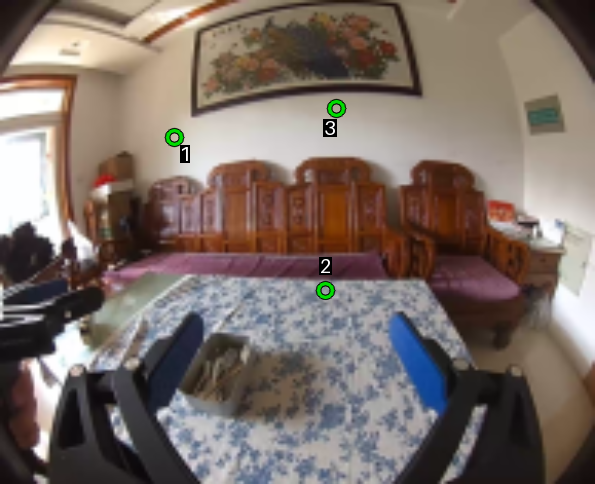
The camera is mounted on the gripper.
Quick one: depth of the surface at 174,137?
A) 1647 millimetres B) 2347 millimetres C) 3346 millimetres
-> A
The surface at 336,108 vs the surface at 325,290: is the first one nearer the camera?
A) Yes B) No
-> B
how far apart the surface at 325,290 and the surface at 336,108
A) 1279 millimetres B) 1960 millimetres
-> A
